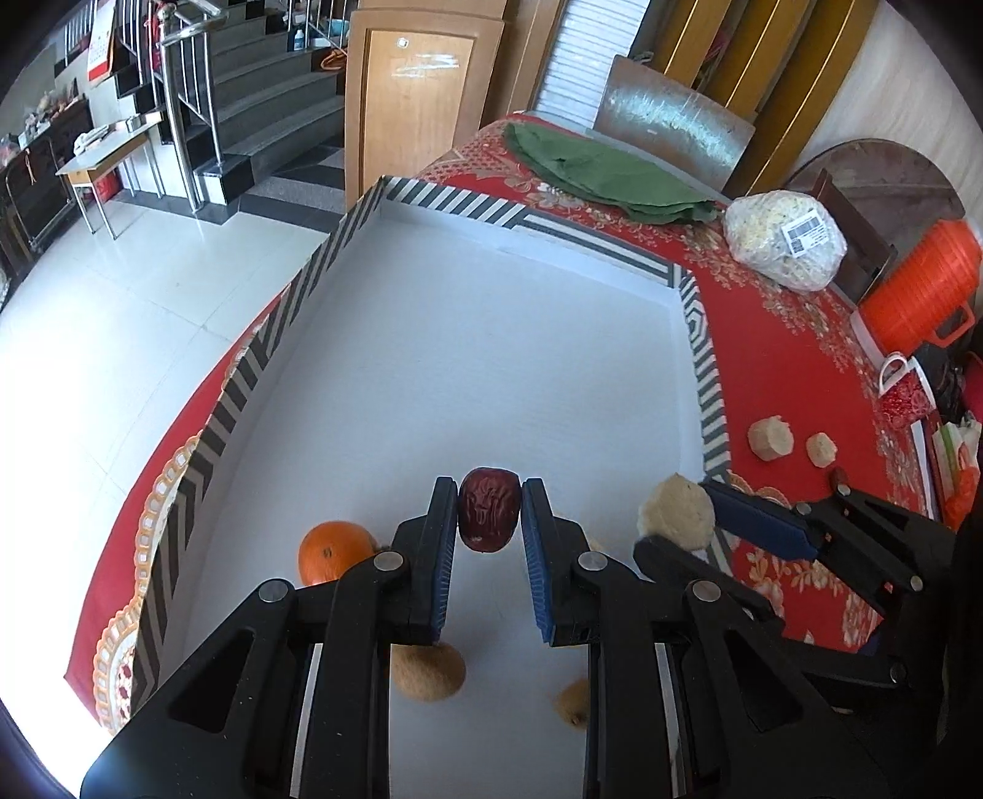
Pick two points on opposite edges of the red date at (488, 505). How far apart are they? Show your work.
Real size ≈ 2.8 cm
Edges: (485, 552), (492, 468)
Apparent size = √((492 − 485)² + (552 − 468)²) = 84 px
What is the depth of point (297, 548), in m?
0.135
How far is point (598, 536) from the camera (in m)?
0.165
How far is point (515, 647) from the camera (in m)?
0.134
